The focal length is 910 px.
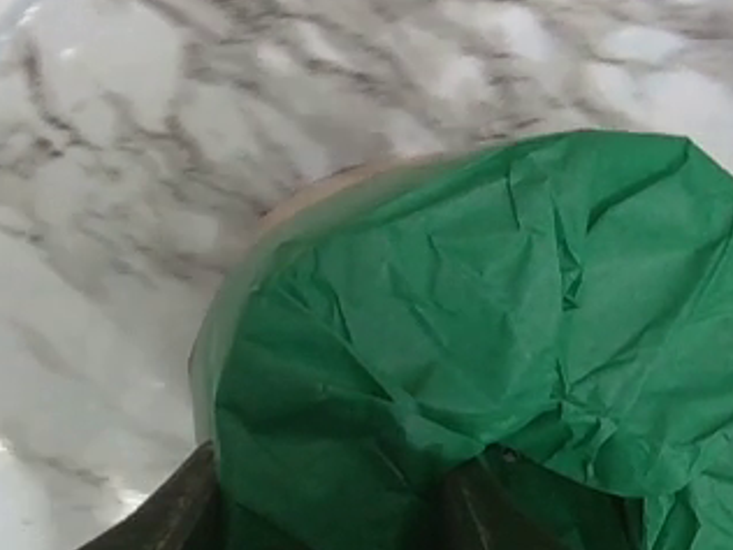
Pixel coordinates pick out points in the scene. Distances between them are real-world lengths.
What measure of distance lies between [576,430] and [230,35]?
0.549 feet

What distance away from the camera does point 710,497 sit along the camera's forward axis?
0.445 feet

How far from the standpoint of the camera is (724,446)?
135 mm

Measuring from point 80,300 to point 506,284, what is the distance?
162mm

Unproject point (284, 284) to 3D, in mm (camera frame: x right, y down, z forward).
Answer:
(-11, 1, 125)

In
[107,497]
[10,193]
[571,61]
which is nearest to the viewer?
[10,193]

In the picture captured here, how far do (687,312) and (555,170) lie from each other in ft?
0.094

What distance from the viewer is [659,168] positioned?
0.458 ft

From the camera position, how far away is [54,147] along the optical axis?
24.5 cm

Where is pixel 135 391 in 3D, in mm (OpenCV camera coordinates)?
(-67, 34, 263)

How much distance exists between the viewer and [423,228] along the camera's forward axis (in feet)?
0.417

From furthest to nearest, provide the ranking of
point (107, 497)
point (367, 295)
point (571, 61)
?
point (571, 61), point (107, 497), point (367, 295)

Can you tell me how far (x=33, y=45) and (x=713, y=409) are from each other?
18.9 centimetres

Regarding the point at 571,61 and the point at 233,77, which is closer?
the point at 233,77

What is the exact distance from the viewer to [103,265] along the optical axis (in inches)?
10.01

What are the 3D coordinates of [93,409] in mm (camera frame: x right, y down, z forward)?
(-78, 39, 260)

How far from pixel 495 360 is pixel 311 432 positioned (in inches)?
1.06

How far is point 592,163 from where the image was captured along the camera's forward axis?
0.136 meters

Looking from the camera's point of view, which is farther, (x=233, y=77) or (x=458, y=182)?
(x=233, y=77)

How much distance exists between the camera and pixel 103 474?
0.867 ft

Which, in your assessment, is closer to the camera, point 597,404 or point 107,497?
point 597,404

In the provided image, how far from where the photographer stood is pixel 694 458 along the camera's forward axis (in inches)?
5.22

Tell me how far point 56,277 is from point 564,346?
166 mm
